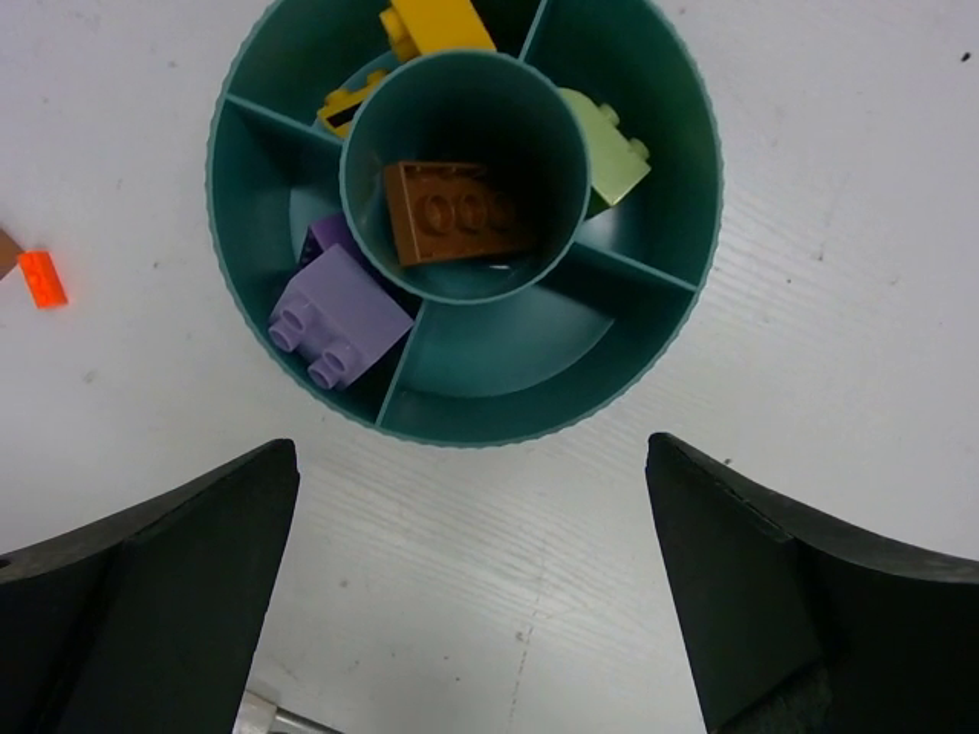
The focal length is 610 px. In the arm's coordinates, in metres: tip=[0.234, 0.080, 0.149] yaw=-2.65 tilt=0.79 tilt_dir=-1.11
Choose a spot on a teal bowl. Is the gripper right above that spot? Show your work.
Teal bowl: at (517, 347)
Going straight down, the gripper lands at: (473, 415)
Gap right in the picture ≈ 0.018 m
Gap up in the picture ≈ 0.020 m
Picture right, in the arm's axes = (cos(yaw), sin(yaw)) = (cos(-2.65), sin(-2.65)) = (-0.882, -0.472)
Picture up, in the arm's axes = (-sin(yaw), cos(yaw)) = (0.472, -0.882)
Move = gap right × picture right + gap up × picture up = 0.018 × (-0.882, -0.472) + 0.020 × (0.472, -0.882) = (-0.006, -0.026) m
Target = tip + move = (0.234, 0.080) + (-0.006, -0.026) = (0.228, 0.054) m
Length of the move = √((-0.006)² + (-0.026)²) = 0.027 m
Lined up (within 0.02 m)? 0.027 ≥ 0.02, so no
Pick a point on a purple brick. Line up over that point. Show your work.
Purple brick: at (334, 317)
Going straight down, the gripper lands at: (473, 415)
Gap right in the picture ≈ -0.037 m
Gap up in the picture ≈ 0.033 m
Picture right, in the arm's axes = (cos(yaw), sin(yaw)) = (cos(-2.65), sin(-2.65)) = (-0.882, -0.472)
Picture up, in the arm's axes = (-sin(yaw), cos(yaw)) = (0.472, -0.882)
Move = gap right × picture right + gap up × picture up = -0.037 × (-0.882, -0.472) + 0.033 × (0.472, -0.882) = (0.048, -0.012) m
Target = tip + move = (0.234, 0.080) + (0.048, -0.012) = (0.282, 0.068) m
Length of the move = √(0.048² + (-0.012)²) = 0.049 m
Lined up to begin with (within 0.02 m)? 0.049 ≥ 0.02, so no
